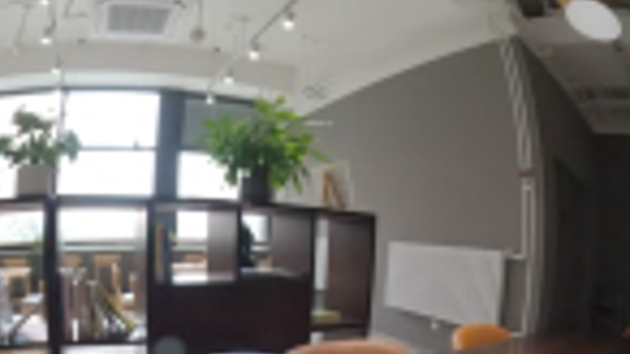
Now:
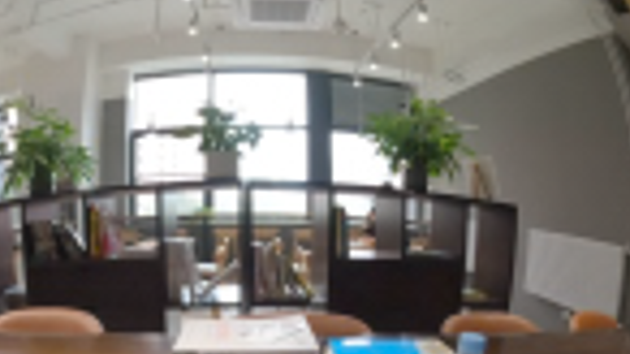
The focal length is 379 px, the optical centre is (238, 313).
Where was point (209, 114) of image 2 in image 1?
[25, 122]
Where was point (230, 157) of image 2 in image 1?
[47, 172]
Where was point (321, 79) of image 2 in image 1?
[174, 98]
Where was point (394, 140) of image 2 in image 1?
[232, 148]
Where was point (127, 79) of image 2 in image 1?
out of view
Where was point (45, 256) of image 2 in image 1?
out of view
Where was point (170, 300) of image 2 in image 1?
out of view
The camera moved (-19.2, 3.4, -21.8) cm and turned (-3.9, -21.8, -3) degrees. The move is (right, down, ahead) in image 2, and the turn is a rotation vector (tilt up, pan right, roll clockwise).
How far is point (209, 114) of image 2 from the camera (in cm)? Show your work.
Same point in image 1: (25, 122)
Lens distortion: too large to triangulate
Estimated depth ≈ 159.8 cm
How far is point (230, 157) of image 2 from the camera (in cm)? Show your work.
Same point in image 1: (47, 172)
Lens distortion: too large to triangulate
Estimated depth ≈ 167.7 cm
